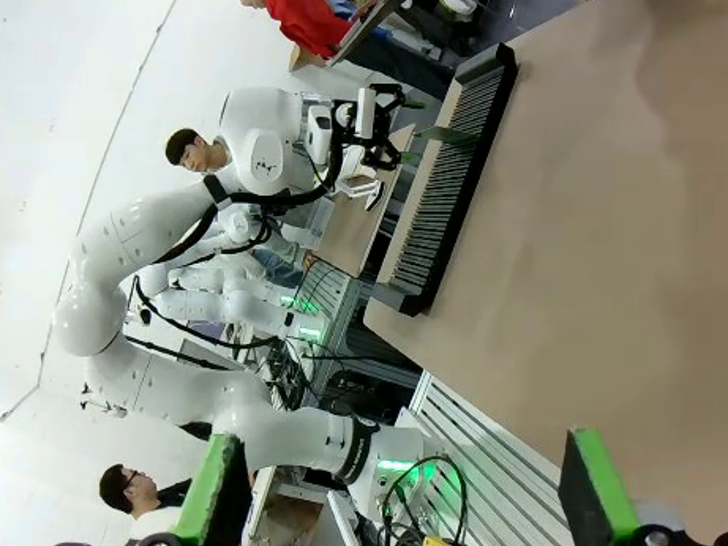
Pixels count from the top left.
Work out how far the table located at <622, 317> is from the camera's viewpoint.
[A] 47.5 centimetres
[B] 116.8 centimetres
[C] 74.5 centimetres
A
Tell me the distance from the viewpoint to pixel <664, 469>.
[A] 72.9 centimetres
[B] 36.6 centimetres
B
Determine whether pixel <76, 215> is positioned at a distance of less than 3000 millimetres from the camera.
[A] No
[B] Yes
A
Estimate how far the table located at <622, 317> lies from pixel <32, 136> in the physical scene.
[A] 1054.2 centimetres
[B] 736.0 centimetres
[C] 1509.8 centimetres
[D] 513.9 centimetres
D
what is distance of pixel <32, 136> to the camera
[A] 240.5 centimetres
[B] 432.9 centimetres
B
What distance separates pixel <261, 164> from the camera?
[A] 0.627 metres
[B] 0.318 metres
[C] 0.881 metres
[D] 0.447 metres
C
